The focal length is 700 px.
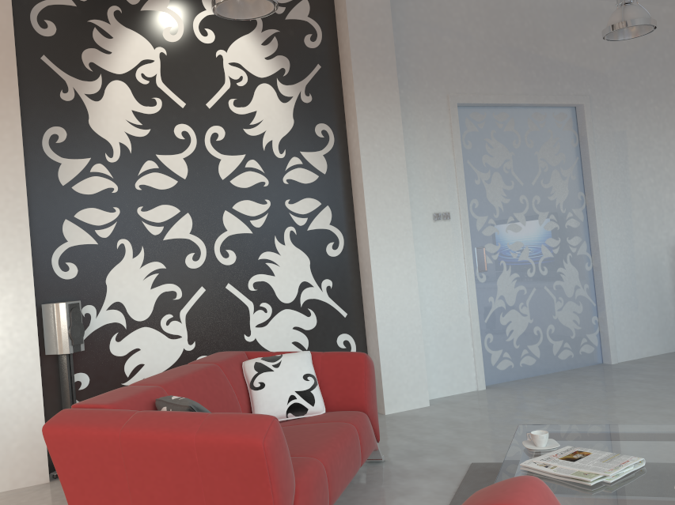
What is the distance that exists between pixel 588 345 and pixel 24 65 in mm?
5344

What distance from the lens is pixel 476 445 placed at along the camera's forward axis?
4.38 metres

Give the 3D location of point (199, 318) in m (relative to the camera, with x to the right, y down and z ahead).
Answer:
(-0.99, 0.47, 5.05)

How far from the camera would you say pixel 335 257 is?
552 centimetres

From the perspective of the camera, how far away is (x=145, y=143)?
4946 mm

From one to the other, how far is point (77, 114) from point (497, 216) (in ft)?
11.9

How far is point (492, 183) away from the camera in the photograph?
20.7 ft

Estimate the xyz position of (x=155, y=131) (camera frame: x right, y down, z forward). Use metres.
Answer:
(-1.30, -0.87, 4.98)

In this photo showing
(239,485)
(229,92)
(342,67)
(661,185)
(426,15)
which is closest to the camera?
(239,485)

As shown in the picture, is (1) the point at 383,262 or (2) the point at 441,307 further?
(2) the point at 441,307

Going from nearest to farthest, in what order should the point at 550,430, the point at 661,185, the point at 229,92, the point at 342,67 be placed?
the point at 550,430, the point at 229,92, the point at 342,67, the point at 661,185

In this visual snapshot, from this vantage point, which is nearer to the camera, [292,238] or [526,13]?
[292,238]

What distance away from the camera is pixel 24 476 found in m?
4.35

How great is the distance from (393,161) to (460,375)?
190 cm

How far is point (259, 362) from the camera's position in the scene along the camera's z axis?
12.9 feet

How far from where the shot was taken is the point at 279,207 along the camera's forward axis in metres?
5.35

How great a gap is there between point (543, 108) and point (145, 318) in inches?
162

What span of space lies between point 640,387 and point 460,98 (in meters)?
2.77

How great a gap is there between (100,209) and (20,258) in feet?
2.10

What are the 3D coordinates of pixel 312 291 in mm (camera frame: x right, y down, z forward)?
(-196, 299, 5426)

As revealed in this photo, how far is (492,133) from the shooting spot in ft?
20.8

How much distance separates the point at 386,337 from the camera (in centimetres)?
545

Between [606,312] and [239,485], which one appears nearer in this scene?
[239,485]
